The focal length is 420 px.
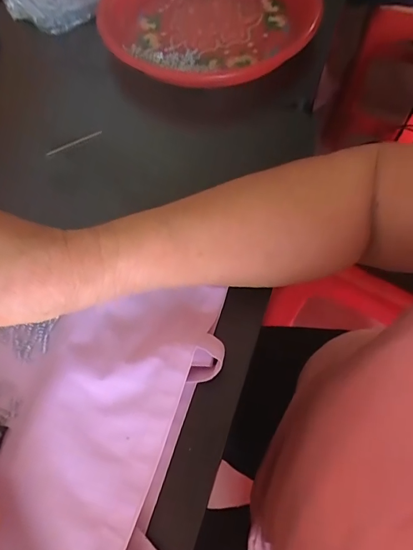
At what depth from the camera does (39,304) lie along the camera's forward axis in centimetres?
21.6

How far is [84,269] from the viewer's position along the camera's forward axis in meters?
0.224

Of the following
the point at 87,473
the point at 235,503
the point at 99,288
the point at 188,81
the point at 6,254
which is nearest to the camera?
the point at 6,254

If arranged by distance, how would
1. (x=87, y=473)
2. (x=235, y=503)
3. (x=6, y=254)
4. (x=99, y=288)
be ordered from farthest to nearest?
(x=235, y=503) > (x=87, y=473) > (x=99, y=288) > (x=6, y=254)

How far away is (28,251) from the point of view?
0.688ft

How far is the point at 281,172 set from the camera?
30.5 cm

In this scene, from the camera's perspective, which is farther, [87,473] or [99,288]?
[87,473]

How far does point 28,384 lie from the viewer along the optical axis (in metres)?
0.301

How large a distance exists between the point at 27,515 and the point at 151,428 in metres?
0.085

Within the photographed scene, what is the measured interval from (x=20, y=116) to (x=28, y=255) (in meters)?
0.436

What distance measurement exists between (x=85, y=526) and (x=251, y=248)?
194mm

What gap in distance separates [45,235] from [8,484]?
0.158 metres

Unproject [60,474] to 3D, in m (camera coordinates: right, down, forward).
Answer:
(-0.090, 0.123, 0.258)

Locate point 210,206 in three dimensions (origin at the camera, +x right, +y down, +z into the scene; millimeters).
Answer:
(2, -45, 274)

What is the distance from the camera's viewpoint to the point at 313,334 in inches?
21.00

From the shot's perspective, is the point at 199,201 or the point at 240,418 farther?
the point at 240,418

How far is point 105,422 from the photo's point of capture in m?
0.272

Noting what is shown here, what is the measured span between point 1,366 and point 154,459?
0.136 meters

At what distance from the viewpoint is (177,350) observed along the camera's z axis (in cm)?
28.5

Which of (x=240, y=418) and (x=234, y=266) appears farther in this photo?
(x=240, y=418)

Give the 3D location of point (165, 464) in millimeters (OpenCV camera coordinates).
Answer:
(-27, 125, 275)

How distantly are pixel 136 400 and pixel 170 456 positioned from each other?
1.74 inches

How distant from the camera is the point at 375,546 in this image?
0.222m
